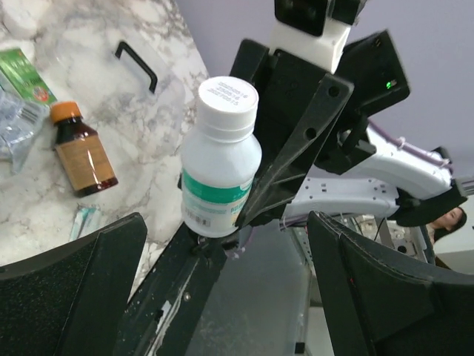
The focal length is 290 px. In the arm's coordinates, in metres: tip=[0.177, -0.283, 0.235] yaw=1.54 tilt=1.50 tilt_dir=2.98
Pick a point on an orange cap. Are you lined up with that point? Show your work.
Orange cap: pixel (65, 111)
Going straight down, the gripper lands at: (1, 274)
Error right in the image ≈ -0.017 m (measured in the arm's xy plane; from this camera angle, the point appears right of the landing spot)
Error up in the image ≈ 0.157 m
Image right, in the arm's axes = (cos(yaw), sin(yaw)) = (cos(1.54), sin(1.54)) = (0.031, 1.000)
Image up, in the arm's axes = (-sin(yaw), cos(yaw)) = (-1.000, 0.031)
Move = error right * image right + error up * image up = -0.017 * (0.031, 1.000) + 0.157 * (-1.000, 0.031) = (-0.158, -0.012) m
Goal = tip + move = (0.177, -0.283) + (-0.158, -0.012) = (0.019, -0.295) m
Distance to move = sqrt((-0.158)^2 + (-0.012)^2) = 0.158 m
Lined up (within 0.02 m)? 0.158 >= 0.02, so no
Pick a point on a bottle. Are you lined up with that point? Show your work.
Bottle: pixel (221, 167)
Going straight down, the gripper lands at: (1, 274)
Error right in the image ≈ -0.015 m (measured in the arm's xy plane; from this camera angle, the point appears right of the landing spot)
Error up in the image ≈ 0.021 m
Image right, in the arm's axes = (cos(yaw), sin(yaw)) = (cos(1.54), sin(1.54)) = (0.031, 1.000)
Image up, in the arm's axes = (-sin(yaw), cos(yaw)) = (-1.000, 0.031)
Move = error right * image right + error up * image up = -0.015 * (0.031, 1.000) + 0.021 * (-1.000, 0.031) = (-0.021, -0.014) m
Goal = tip + move = (0.177, -0.283) + (-0.021, -0.014) = (0.156, -0.297) m
Distance to move = sqrt((-0.021)^2 + (-0.014)^2) = 0.025 m
Lined up (within 0.02 m)? 0.025 >= 0.02, so no
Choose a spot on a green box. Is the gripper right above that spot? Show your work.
Green box: pixel (26, 74)
Going straight down, the gripper lands at: (1, 274)
Error right in the image ≈ -0.058 m (measured in the arm's xy plane; from this camera angle, the point appears right of the landing spot)
Error up in the image ≈ 0.175 m
Image right, in the arm's axes = (cos(yaw), sin(yaw)) = (cos(1.54), sin(1.54)) = (0.031, 1.000)
Image up, in the arm's axes = (-sin(yaw), cos(yaw)) = (-1.000, 0.031)
Move = error right * image right + error up * image up = -0.058 * (0.031, 1.000) + 0.175 * (-1.000, 0.031) = (-0.177, -0.053) m
Goal = tip + move = (0.177, -0.283) + (-0.177, -0.053) = (0.000, -0.336) m
Distance to move = sqrt((-0.177)^2 + (-0.053)^2) = 0.185 m
Lined up (within 0.02 m)? 0.185 >= 0.02, so no
